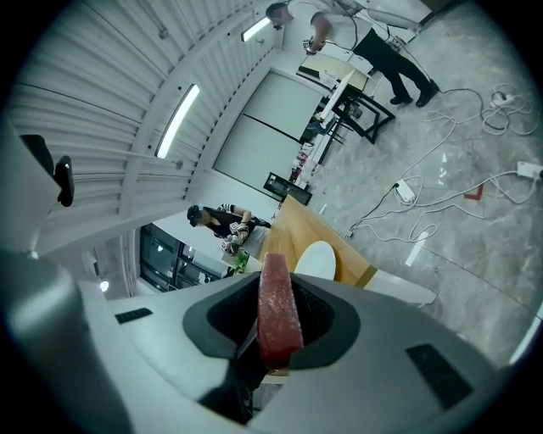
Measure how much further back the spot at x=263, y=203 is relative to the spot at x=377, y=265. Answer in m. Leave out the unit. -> 2.79
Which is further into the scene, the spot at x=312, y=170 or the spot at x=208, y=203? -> spot at x=208, y=203
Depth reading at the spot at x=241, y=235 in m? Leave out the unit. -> 1.17
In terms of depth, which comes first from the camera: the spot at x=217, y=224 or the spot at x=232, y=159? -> spot at x=217, y=224
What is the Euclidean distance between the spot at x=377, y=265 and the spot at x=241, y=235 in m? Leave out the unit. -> 1.19
